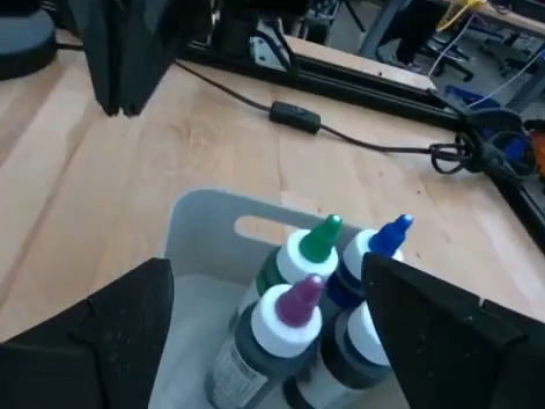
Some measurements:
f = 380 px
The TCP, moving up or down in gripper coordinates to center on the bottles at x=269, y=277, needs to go 4.5 cm down.
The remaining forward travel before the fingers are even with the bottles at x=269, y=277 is 6.6 cm.
